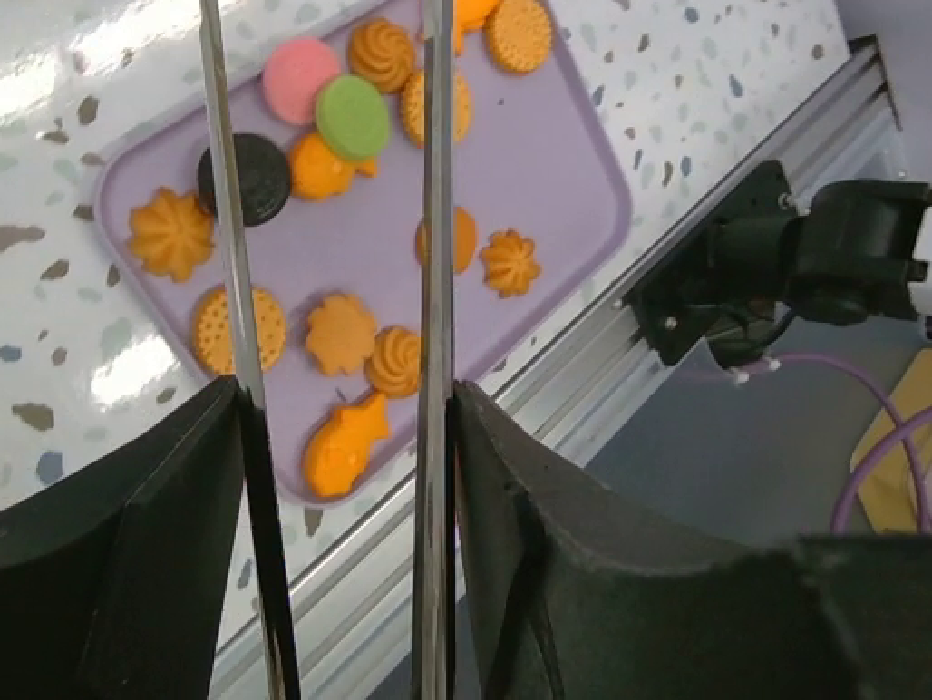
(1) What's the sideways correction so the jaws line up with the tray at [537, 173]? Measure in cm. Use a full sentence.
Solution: The lateral offset of the tray from the gripper fingertips is 10.9cm to the right.
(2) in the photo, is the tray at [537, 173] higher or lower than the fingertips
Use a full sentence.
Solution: In the photo, the tray at [537, 173] appears higher than the fingertips.
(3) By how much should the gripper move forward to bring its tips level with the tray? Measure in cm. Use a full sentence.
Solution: In the pointing direction, the distance still to close between the jaws and the tray is 27.1cm.
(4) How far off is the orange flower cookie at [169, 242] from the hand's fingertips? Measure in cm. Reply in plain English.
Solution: Straight-line range from the fingertips to the orange flower cookie at [169, 242]: 21.1cm.
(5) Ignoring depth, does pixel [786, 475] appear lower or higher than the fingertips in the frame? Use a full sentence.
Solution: In the frame, pixel [786, 475] appears lower than the fingertips.
